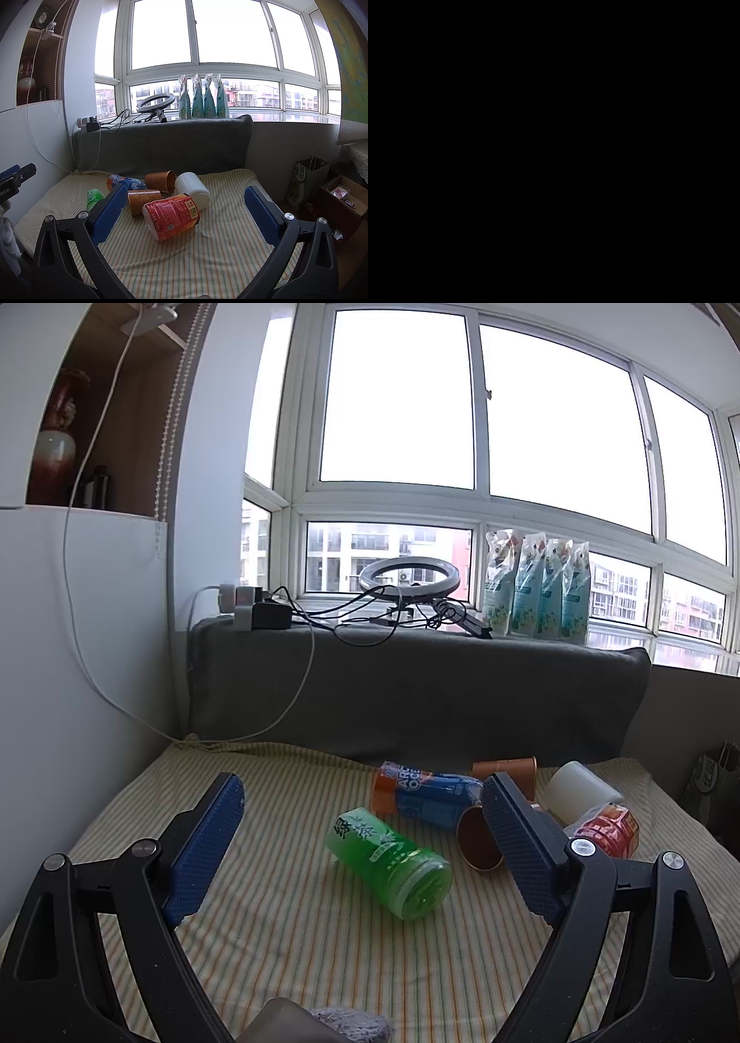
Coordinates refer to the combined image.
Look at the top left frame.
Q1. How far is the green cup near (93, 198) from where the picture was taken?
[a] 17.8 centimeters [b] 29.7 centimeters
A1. [b] 29.7 centimeters

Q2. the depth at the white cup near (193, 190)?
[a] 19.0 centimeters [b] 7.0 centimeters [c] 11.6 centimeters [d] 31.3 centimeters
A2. [d] 31.3 centimeters

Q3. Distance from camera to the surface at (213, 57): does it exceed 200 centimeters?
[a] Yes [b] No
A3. [b] No

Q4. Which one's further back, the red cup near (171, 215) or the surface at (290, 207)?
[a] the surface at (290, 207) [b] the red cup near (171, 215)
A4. [a] the surface at (290, 207)

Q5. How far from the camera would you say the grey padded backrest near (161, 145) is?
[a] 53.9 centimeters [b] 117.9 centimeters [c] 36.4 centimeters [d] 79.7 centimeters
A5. [a] 53.9 centimeters

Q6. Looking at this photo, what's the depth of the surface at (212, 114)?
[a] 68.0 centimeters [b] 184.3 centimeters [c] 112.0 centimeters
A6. [a] 68.0 centimeters

